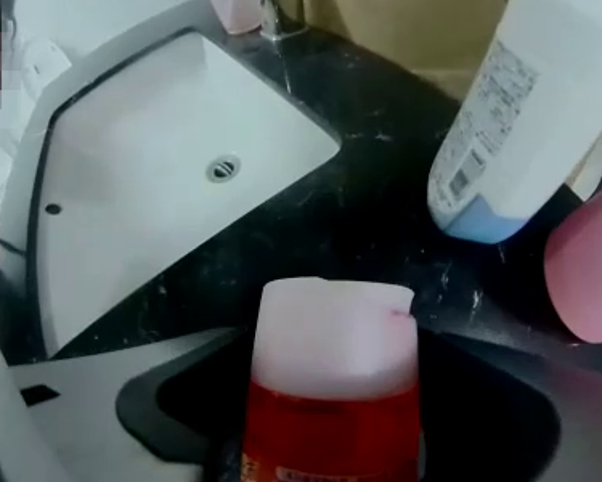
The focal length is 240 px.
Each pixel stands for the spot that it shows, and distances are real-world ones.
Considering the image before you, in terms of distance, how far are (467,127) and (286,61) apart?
229mm

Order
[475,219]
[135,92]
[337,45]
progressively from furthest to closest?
[135,92], [337,45], [475,219]

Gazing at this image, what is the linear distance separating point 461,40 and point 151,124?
465 millimetres

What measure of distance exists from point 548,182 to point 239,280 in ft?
0.486

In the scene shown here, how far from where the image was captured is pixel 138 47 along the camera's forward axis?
330mm

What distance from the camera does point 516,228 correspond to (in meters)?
0.085

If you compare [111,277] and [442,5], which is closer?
[442,5]

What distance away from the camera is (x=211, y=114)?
0.352 meters

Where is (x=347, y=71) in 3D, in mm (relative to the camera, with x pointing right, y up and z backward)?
(42, 165, -198)

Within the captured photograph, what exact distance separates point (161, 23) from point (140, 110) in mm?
247

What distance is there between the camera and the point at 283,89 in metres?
0.203

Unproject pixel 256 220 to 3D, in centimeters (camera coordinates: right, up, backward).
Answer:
(-2.8, 1.2, -15.0)

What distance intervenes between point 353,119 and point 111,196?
0.386m

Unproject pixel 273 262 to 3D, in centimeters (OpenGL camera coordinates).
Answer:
(-1.5, -1.2, -13.8)

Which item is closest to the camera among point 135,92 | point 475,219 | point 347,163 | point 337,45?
point 475,219

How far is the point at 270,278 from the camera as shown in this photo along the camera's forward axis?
134 millimetres

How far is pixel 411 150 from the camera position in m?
0.150

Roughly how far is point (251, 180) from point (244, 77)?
0.138 meters

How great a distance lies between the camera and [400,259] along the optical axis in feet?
0.412

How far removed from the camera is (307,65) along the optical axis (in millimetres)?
213

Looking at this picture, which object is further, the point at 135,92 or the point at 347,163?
the point at 135,92

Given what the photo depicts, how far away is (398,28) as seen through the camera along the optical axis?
0.154 m
